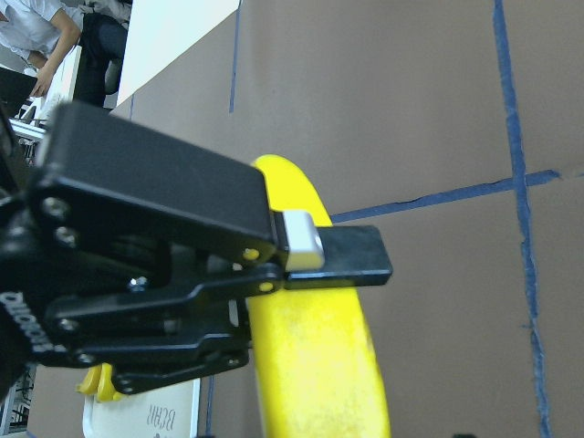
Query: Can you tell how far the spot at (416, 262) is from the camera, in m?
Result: Roughly 0.380 metres.
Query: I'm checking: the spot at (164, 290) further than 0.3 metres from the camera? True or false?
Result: false
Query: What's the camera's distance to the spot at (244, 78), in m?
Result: The depth is 0.648 metres.
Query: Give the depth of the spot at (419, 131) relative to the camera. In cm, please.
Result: 40.5 centimetres.
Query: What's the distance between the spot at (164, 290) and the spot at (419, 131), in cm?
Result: Around 33.4 centimetres.
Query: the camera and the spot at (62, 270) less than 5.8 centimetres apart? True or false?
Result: false
